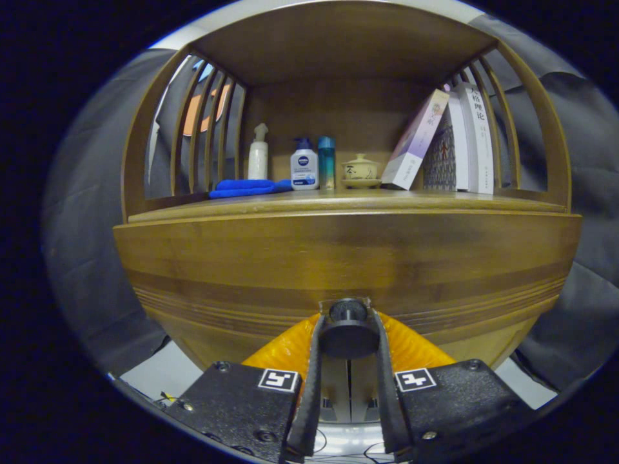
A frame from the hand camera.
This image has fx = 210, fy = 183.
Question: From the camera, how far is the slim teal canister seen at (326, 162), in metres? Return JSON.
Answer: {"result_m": 0.445}

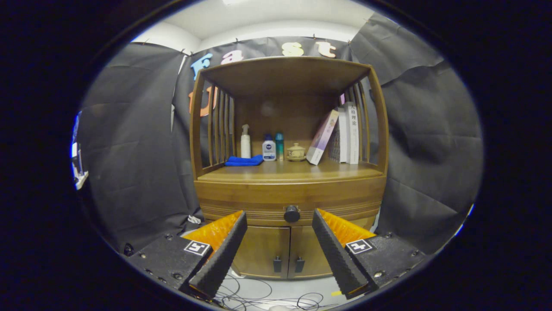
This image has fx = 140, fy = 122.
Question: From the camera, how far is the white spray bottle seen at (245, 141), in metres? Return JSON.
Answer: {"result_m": 0.619}

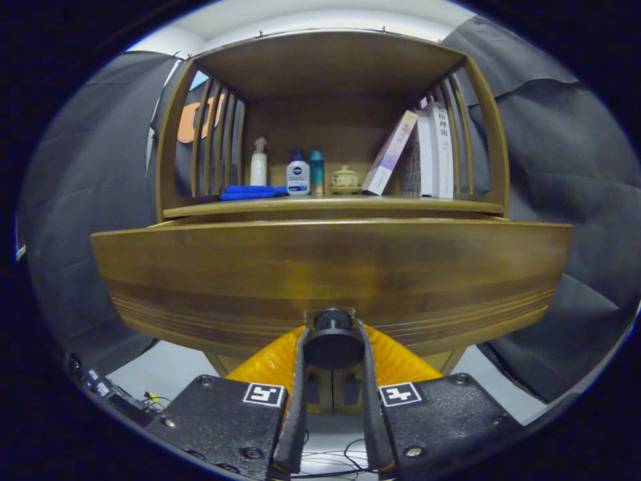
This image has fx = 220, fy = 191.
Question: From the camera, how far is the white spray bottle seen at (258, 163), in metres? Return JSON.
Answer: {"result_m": 0.529}

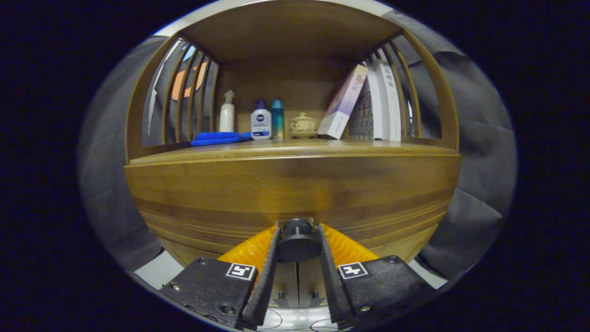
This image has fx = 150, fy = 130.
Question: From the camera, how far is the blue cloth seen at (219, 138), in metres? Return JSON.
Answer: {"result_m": 0.309}

